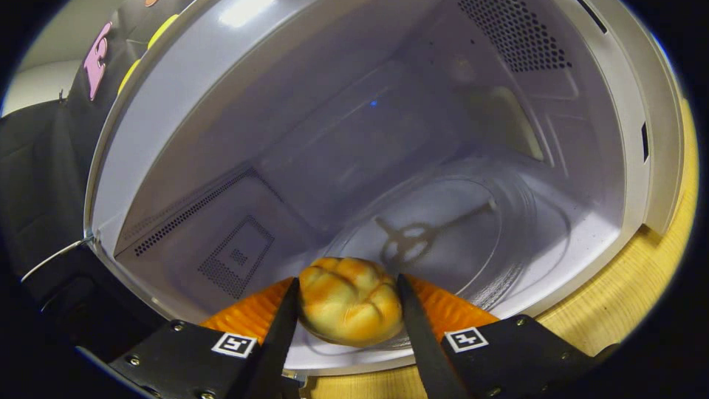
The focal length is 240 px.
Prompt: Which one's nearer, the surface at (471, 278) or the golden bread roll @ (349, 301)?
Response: The golden bread roll @ (349, 301).

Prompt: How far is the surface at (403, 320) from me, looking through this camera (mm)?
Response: It's 118 millimetres away.

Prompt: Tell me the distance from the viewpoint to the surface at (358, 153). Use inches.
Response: Depth: 12.5 inches.

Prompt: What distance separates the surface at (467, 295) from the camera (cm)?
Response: 13.9 centimetres from the camera.

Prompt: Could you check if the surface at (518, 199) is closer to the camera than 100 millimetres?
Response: no

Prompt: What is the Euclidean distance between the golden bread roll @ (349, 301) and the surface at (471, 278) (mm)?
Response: Just about 90 millimetres.

